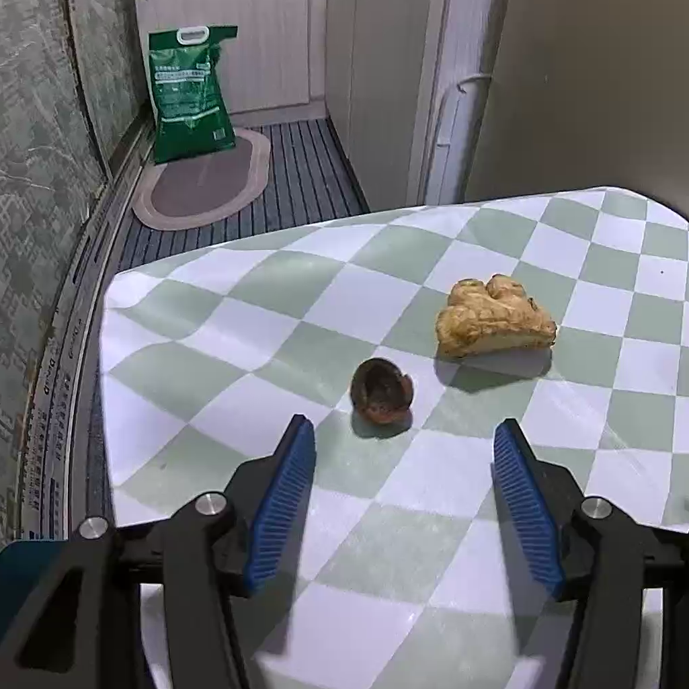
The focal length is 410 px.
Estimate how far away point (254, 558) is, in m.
0.066
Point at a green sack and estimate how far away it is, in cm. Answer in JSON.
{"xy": [190, 91], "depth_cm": 94.3}
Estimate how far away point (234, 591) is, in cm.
6.1
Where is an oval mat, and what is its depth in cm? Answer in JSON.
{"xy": [204, 185], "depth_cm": 97.0}
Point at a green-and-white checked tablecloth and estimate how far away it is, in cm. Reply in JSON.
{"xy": [640, 252], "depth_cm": 19.3}
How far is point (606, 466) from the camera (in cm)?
11.8
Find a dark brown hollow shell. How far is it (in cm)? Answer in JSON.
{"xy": [382, 396], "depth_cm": 13.1}
